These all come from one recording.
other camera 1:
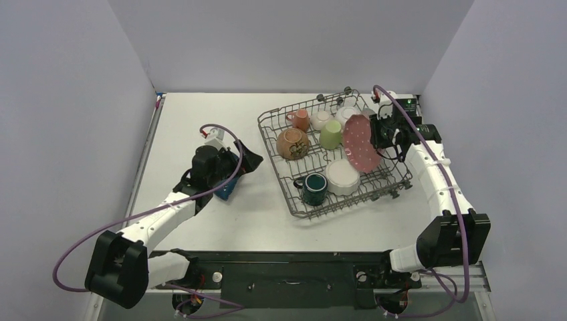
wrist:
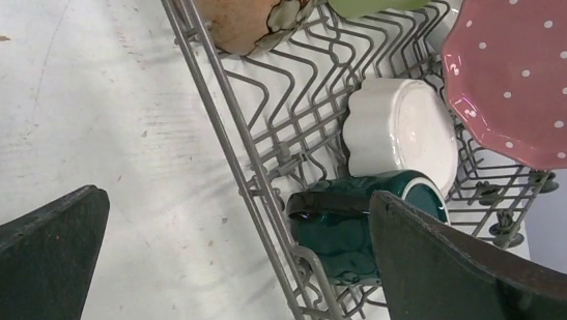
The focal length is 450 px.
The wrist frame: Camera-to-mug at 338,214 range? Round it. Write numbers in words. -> thirty-three centimetres
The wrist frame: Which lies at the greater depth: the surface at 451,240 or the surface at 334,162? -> the surface at 334,162
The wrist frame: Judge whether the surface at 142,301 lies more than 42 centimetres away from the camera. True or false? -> false
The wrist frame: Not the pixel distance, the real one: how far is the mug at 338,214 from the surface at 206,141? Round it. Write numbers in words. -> eleven centimetres
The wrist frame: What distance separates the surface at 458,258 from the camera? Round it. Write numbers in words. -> nine centimetres
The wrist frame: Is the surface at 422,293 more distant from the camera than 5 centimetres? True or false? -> true
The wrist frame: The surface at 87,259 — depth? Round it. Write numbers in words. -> thirteen centimetres
